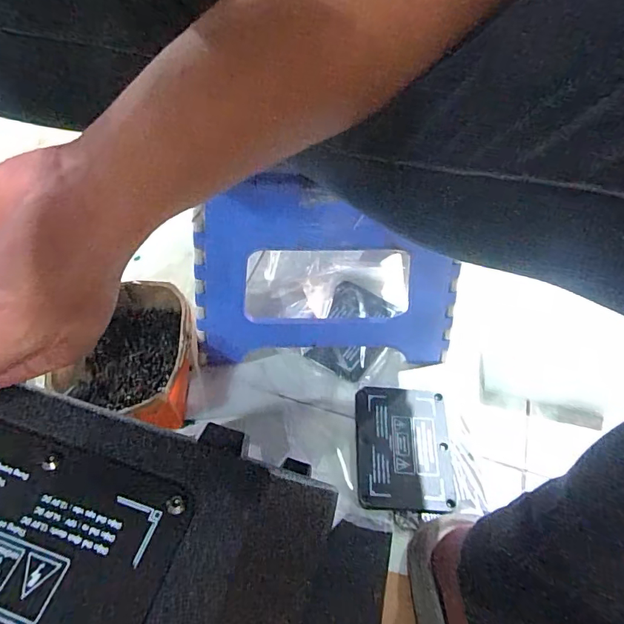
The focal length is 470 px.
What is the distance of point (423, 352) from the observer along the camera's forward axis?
1.974 ft

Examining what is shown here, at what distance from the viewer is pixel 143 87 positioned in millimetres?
194

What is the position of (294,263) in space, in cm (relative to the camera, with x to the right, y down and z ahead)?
(-2.6, -7.2, 69.5)

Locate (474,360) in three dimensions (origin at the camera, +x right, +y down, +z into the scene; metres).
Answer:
(0.213, 0.064, 0.612)

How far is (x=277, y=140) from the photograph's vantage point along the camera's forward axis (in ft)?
0.66

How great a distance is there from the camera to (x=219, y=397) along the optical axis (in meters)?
0.57

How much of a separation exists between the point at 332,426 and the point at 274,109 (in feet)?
1.38

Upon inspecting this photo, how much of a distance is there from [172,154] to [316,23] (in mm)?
77

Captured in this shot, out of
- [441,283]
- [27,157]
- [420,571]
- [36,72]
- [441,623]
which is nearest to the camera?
[27,157]

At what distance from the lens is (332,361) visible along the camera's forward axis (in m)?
0.60

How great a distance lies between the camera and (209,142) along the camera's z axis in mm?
195

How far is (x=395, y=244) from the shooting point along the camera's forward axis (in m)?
0.47

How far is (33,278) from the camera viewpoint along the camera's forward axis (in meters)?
0.18

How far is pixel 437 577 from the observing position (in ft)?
1.39

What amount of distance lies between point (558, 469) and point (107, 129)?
54.8 cm

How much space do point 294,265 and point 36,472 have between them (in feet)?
1.69

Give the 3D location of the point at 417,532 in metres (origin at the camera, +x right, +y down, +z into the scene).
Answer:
(0.106, 0.223, 0.471)

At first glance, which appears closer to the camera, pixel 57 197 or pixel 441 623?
pixel 57 197

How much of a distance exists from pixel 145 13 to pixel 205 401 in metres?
0.40

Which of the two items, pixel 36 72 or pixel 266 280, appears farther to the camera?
pixel 266 280

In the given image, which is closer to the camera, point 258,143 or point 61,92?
point 258,143

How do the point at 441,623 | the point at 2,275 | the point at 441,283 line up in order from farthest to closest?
the point at 441,283 → the point at 441,623 → the point at 2,275

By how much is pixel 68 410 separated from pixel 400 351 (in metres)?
0.45
